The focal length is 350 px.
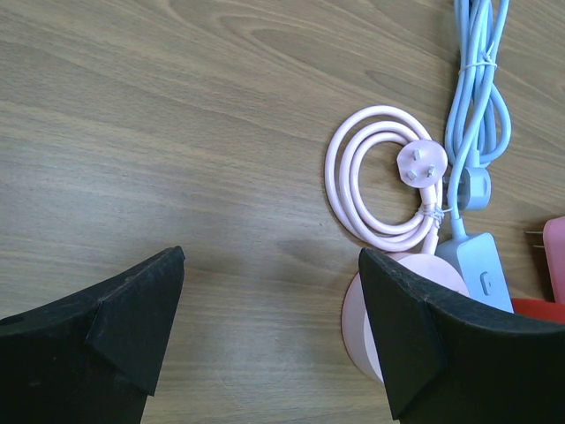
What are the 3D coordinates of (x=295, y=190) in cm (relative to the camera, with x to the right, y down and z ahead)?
(0.7, -1.9, 24.5)

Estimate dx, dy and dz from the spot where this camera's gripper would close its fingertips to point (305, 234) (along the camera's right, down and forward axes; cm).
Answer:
(2.1, -0.4, 9.6)

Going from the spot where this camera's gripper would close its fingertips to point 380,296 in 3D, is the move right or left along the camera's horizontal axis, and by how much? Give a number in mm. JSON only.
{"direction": "right", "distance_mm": 40}

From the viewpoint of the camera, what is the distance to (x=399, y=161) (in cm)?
26.6

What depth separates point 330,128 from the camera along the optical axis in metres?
0.259

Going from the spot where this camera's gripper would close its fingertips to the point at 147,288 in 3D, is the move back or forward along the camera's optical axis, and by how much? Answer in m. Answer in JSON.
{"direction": "back", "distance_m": 0.035}

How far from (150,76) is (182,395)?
7.75 inches

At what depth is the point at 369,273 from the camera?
0.137m

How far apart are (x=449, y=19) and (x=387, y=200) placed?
7.36 inches

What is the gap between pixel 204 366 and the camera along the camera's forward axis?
214 millimetres

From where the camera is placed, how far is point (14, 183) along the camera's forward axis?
7.22 inches

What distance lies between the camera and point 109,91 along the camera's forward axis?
0.204 meters

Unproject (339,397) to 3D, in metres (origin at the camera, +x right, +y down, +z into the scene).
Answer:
(0.039, 0.130, 0.248)

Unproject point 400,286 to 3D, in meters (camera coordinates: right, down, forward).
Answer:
(0.034, 0.020, 0.100)

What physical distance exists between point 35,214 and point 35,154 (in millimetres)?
33

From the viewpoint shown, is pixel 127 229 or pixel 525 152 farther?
pixel 525 152

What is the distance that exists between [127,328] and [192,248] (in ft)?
0.386

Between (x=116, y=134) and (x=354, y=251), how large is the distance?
7.04 inches

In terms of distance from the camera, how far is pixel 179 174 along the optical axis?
216 millimetres

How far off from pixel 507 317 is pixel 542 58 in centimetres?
41.2

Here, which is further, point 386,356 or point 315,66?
point 315,66

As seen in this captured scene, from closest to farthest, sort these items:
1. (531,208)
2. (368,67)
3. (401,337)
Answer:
(401,337) < (368,67) < (531,208)

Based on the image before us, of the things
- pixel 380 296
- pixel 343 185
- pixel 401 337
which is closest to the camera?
pixel 401 337

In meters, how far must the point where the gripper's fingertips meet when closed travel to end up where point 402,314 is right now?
0.065

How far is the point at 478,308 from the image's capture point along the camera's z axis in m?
0.081

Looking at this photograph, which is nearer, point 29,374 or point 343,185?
point 29,374

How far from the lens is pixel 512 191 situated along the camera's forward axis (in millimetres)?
331
